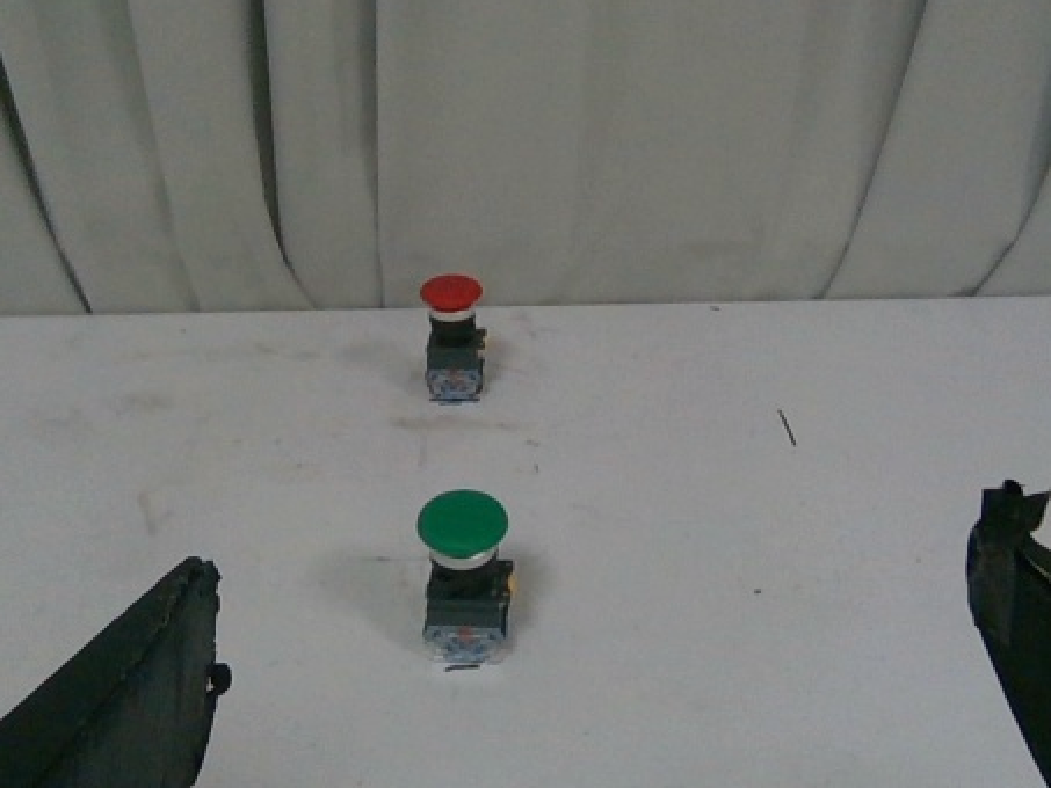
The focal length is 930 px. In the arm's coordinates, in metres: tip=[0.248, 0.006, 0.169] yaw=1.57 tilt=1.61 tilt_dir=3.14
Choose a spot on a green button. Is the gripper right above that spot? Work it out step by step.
Green button: at (465, 522)
Spot straight below the gripper: below the image
Offset right in the image: about -0.020 m
Offset up in the image: about 0.230 m
Image right, in the arm's axes = (cos(yaw), sin(yaw)) = (cos(1.57), sin(1.57)) = (0.001, 1.000)
Image up, in the arm's axes = (-sin(yaw), cos(yaw)) = (-1.000, 0.001)
Move = offset right * image right + offset up * image up = -0.020 * (0.001, 1.000) + 0.230 * (-1.000, 0.001) = (-0.230, -0.020) m
Goal = tip + move = (0.248, 0.006) + (-0.230, -0.020) = (0.018, -0.014) m
Distance to move = sqrt((-0.230)^2 + (-0.020)^2) = 0.231 m
Lined up (within 0.02 m)? 0.231 >= 0.02, so no
